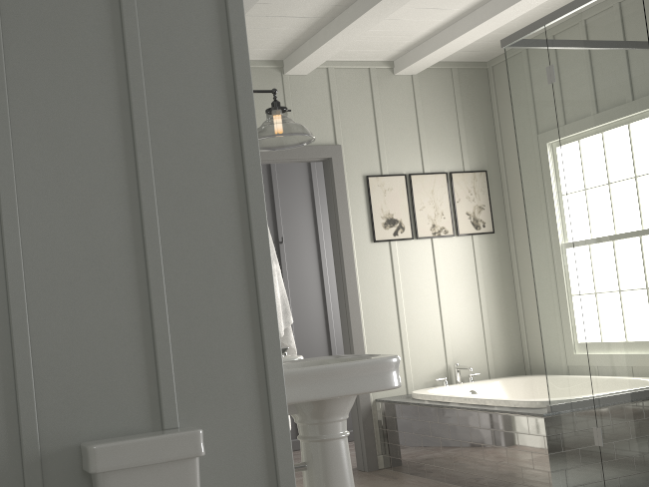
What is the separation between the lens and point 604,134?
13.3 feet

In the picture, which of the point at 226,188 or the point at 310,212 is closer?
the point at 226,188

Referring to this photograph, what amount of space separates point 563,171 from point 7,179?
2.77 metres

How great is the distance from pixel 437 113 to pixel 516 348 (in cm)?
179

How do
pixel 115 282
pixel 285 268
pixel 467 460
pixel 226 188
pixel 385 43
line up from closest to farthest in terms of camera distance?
pixel 115 282 → pixel 226 188 → pixel 467 460 → pixel 385 43 → pixel 285 268

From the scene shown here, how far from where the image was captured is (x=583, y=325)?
13.9ft

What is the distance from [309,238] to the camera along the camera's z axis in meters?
7.34

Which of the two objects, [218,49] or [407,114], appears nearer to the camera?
[218,49]

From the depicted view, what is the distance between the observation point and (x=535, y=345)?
21.0 ft

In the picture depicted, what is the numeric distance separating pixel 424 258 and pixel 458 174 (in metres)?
0.68

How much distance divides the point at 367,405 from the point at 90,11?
3897mm

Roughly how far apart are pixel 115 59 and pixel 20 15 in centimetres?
29

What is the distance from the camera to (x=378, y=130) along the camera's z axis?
244 inches

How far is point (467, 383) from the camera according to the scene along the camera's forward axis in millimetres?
6089

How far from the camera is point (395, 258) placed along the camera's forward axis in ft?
20.1

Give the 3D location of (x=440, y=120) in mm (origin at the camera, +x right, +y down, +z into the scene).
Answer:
(820, -879, 6448)

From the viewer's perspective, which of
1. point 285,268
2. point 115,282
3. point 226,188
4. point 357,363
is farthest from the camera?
point 285,268

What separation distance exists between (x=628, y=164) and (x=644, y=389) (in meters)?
0.97

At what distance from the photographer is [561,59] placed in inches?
168

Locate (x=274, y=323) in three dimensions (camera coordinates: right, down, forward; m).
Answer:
(-0.15, 0.24, 2.68)

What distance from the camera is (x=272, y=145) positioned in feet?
9.84

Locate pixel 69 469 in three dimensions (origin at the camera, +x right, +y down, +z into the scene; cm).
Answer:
(-71, 63, 237)

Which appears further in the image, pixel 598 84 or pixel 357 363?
pixel 598 84
